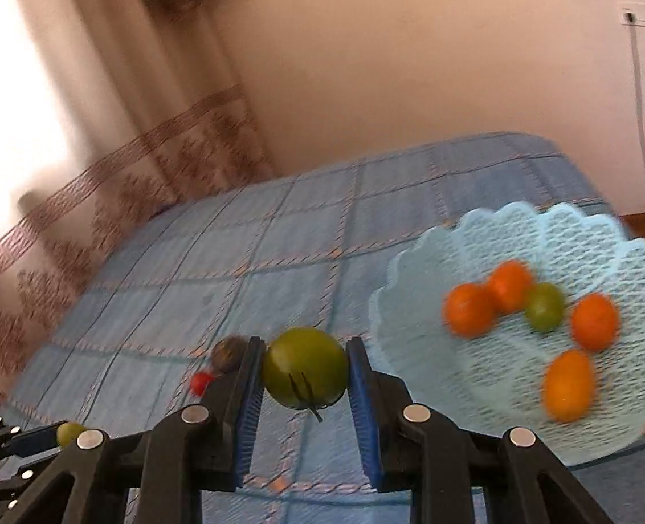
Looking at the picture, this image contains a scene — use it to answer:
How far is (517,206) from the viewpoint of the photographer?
255 millimetres

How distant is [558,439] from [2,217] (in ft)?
2.446

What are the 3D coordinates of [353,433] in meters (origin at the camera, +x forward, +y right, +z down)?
(0.218, 0.022, 0.117)

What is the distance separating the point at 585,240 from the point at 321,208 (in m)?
0.350

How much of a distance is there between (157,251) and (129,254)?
91mm

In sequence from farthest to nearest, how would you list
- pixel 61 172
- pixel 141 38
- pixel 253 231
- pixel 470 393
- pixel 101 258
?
pixel 141 38
pixel 101 258
pixel 61 172
pixel 253 231
pixel 470 393

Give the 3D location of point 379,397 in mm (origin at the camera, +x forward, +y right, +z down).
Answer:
(89, 16, 36)

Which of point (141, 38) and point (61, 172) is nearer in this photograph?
point (61, 172)

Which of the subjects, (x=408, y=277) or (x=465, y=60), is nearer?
(x=408, y=277)

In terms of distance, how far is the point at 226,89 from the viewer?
1.110 meters

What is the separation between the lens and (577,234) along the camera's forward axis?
225 millimetres

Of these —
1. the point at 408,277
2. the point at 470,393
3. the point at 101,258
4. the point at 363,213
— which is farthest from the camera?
the point at 101,258

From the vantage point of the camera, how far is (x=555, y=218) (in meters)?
0.238

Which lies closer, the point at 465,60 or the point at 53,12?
the point at 53,12

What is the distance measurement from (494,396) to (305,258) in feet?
0.870

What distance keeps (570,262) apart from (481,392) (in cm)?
13.0

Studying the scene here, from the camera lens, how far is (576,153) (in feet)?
3.275

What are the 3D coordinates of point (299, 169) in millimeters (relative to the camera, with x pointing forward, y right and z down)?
(1318, -85, -358)

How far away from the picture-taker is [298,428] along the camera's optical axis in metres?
0.235

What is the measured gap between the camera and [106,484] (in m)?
0.053

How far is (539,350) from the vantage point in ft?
0.663

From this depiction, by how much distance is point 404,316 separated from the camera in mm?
228

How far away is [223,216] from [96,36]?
579 mm
